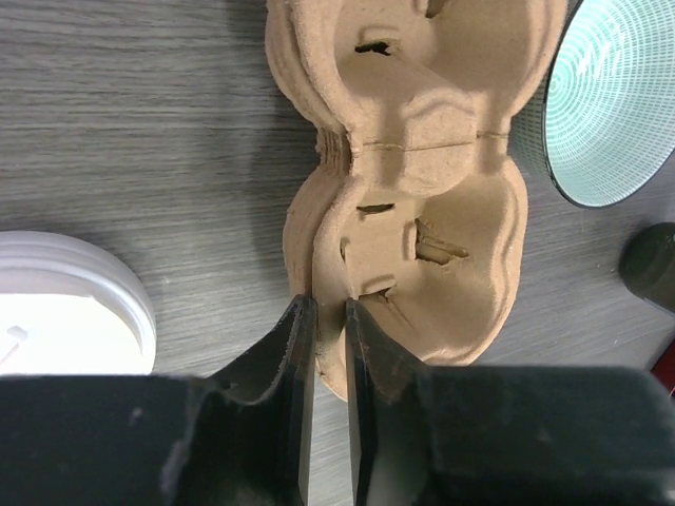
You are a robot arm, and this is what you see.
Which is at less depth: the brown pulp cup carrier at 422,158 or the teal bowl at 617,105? Should be the brown pulp cup carrier.
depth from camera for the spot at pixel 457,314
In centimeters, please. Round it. Somewhere near 18 cm.
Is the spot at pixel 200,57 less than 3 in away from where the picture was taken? nope
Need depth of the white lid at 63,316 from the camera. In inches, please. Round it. Roughly 6 in from the viewpoint.
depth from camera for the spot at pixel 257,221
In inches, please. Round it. 8 in from the camera.
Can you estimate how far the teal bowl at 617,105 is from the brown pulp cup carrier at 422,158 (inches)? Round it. Straight line: 7 in.
